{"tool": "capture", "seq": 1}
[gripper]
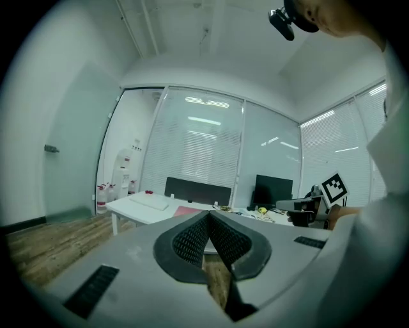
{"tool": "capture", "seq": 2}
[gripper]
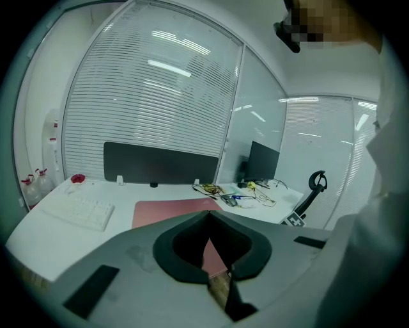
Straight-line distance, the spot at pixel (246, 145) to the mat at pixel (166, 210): 3.1 feet.
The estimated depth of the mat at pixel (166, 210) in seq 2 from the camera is 1.3 feet.
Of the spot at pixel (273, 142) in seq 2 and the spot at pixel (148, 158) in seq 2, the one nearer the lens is the spot at pixel (148, 158) in seq 2.
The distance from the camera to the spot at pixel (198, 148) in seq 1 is 3.9 feet.
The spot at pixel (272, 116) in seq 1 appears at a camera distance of 4.4 feet.
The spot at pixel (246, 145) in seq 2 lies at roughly 3.2 feet from the camera.
